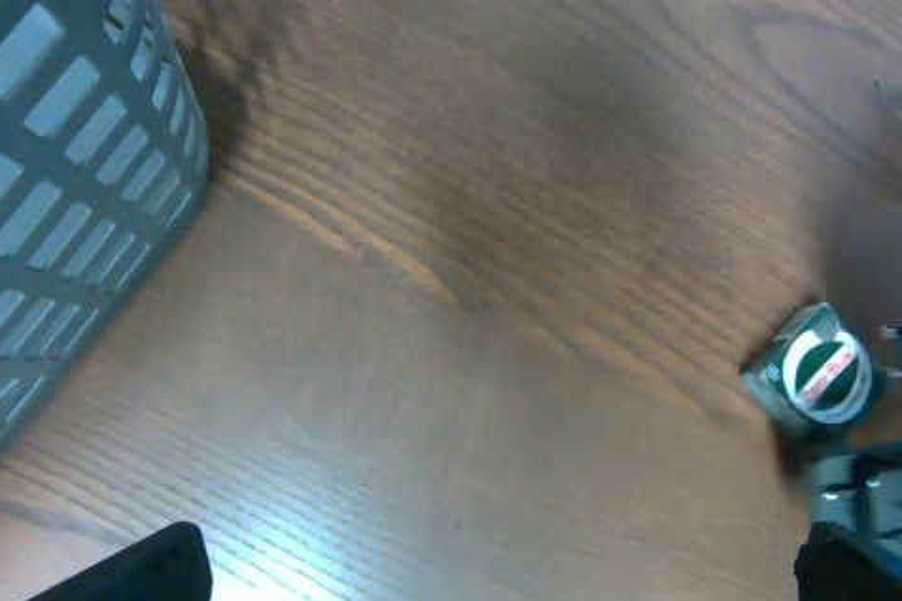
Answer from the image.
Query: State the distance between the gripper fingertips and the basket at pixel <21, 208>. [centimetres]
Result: 18.1
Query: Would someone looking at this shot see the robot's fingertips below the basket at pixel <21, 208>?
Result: yes
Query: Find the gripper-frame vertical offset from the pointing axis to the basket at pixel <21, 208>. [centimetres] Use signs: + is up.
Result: 2.8
